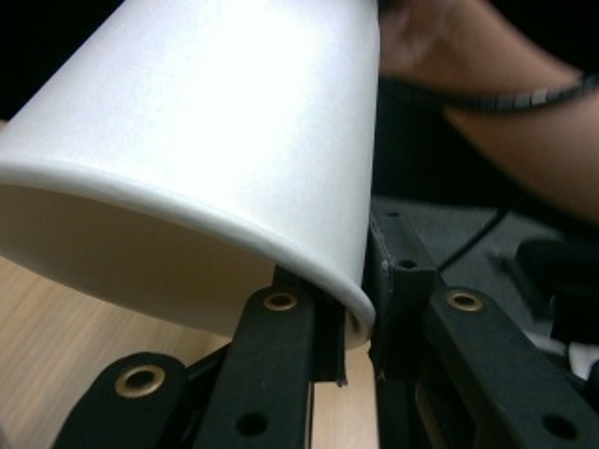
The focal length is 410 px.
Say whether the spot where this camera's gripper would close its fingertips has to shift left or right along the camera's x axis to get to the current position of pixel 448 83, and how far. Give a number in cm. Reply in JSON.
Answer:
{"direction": "right", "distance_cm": 8.7}

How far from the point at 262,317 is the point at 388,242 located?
3.1 centimetres

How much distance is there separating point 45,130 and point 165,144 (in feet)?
0.062

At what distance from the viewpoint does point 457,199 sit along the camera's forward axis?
4.682ft

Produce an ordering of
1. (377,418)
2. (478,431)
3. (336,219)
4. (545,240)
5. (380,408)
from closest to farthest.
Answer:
(478,431), (336,219), (377,418), (380,408), (545,240)

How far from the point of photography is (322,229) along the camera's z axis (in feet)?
0.225

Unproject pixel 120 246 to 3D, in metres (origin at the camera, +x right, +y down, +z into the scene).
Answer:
(-0.058, 0.007, 0.133)

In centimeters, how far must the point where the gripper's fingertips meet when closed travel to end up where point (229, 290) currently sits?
6.0

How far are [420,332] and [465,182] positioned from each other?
143.3 centimetres

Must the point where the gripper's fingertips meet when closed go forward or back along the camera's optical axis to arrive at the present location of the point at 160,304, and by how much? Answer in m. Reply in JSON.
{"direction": "forward", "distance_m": 0.032}

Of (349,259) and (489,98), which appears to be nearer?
(349,259)

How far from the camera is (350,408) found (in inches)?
10.19

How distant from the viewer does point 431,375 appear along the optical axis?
0.238 ft

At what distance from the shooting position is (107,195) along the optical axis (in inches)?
2.21

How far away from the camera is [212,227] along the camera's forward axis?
0.057 meters

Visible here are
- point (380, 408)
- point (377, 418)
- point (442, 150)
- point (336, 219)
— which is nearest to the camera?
point (336, 219)

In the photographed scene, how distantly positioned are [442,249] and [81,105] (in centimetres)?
163.2

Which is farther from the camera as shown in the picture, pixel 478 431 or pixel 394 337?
pixel 394 337

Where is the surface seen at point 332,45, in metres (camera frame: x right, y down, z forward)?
(0.007, -0.039, 0.088)

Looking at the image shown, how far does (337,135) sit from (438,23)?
186 millimetres

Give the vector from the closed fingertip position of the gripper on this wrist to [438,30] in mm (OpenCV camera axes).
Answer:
(67, -118, 116)

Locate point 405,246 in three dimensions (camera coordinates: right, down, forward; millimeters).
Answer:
(22, 4, 82)

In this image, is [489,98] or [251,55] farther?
[489,98]

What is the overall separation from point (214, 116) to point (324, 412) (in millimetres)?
233

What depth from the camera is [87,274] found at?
0.122 m

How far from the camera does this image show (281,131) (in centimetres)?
7.0

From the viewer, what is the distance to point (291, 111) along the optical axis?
73 mm
